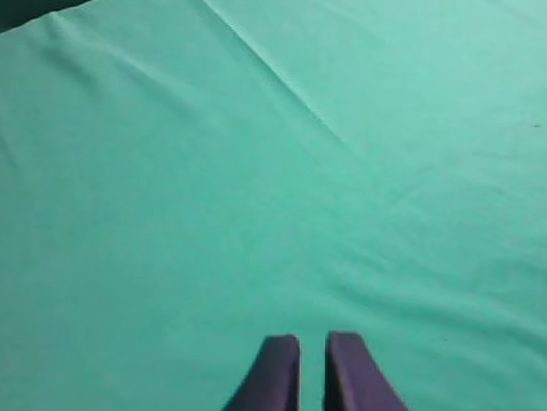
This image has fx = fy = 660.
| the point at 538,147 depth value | 49.9 cm |
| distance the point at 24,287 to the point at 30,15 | 32.5 cm |
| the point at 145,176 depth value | 50.6 cm |
